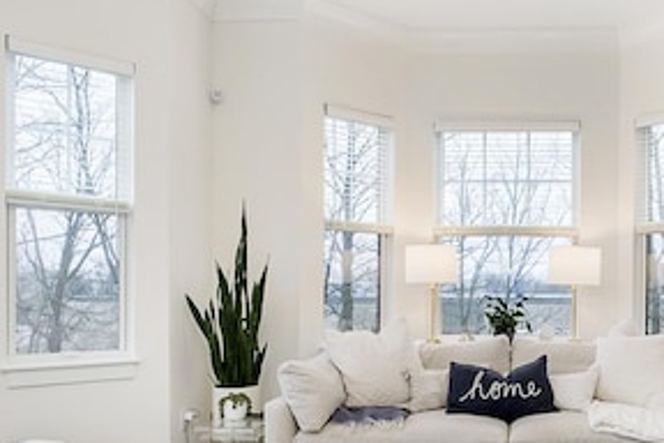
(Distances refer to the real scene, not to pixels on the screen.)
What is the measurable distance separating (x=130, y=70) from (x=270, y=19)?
105 cm

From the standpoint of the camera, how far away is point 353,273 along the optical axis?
4880mm

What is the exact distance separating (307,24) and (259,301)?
1.81m

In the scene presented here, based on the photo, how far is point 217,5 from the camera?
4779mm

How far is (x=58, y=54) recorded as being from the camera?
12.9 feet

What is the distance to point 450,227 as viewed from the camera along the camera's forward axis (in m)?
5.04

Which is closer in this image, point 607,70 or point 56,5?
point 56,5

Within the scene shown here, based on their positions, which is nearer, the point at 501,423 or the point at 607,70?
the point at 501,423

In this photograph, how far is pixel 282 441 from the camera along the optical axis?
3469mm

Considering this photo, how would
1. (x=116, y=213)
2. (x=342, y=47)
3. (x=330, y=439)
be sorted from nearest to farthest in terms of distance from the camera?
(x=330, y=439) → (x=116, y=213) → (x=342, y=47)

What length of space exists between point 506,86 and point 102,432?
346cm

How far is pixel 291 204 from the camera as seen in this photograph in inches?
182

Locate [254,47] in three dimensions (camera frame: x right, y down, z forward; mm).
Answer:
(-460, -1101, 4768)

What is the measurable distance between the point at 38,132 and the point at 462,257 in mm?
2766

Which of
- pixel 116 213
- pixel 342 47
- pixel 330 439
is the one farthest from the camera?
pixel 342 47

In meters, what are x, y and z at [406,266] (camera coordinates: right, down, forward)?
(0.52, 0.31, 4.67)

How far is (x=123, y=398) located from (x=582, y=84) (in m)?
3.66

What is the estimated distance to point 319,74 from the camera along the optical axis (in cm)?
476

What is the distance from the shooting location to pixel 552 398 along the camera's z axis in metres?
3.64

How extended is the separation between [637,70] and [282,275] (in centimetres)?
284

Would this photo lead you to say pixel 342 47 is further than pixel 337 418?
Yes

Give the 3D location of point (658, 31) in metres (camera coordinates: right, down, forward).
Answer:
(2.22, -1.29, 4.59)

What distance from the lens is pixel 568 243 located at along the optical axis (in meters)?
4.87
